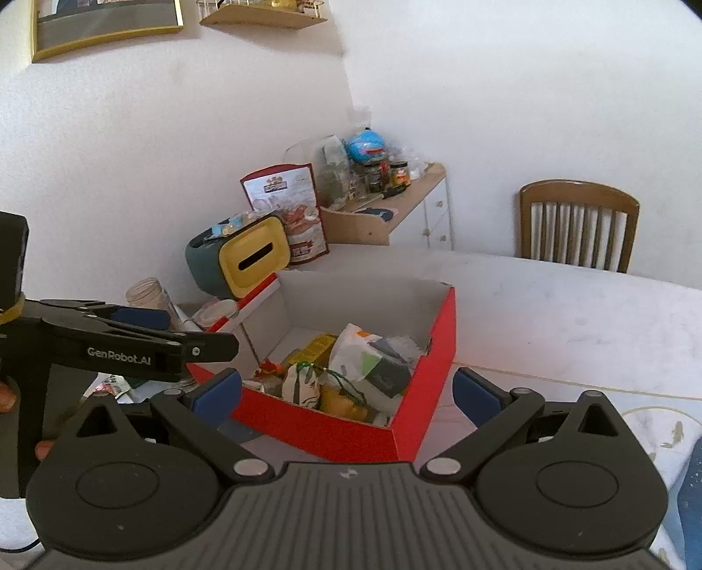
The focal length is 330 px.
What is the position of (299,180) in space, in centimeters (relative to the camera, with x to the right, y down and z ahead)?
(-10.5, -24.2, 67.5)

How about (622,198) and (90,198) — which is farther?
(622,198)

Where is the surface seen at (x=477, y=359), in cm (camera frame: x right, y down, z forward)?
(17.2, 8.9, 40.8)

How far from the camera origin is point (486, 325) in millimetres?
461

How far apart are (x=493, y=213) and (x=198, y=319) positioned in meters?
1.098

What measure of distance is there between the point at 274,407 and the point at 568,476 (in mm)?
284

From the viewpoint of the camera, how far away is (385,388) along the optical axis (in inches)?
13.37

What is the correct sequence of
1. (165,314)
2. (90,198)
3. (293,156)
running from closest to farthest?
1. (165,314)
2. (90,198)
3. (293,156)

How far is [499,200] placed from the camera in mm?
1133

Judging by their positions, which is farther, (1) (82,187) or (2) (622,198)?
(2) (622,198)

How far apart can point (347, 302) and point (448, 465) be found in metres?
0.415

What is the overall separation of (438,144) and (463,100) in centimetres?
20.7

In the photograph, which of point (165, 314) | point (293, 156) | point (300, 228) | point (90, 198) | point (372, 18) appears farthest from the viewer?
point (372, 18)

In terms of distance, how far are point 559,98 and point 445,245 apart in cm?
72.5

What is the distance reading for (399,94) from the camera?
1.090 metres

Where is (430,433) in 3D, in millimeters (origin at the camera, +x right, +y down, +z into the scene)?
(90, 155, 331)

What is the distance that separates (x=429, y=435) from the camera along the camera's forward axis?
330mm

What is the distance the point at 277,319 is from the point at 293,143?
0.676 m

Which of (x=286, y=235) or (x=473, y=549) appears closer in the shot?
(x=473, y=549)

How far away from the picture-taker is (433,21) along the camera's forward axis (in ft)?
2.787

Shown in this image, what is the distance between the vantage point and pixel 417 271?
634 millimetres

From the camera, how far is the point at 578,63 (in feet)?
2.249

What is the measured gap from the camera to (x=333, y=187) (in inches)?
37.20
